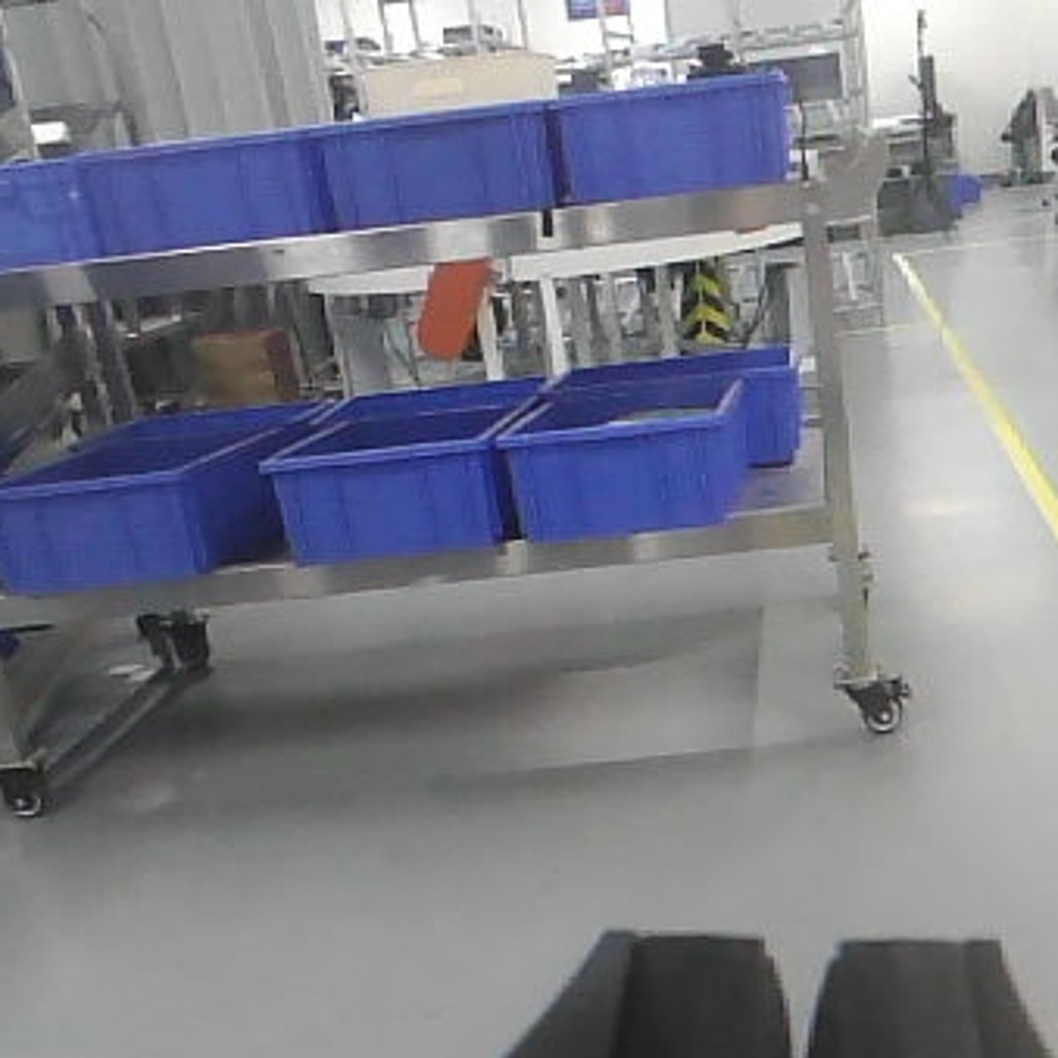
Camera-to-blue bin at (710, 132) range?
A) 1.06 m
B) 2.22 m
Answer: B)
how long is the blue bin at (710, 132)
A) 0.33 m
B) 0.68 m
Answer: A)
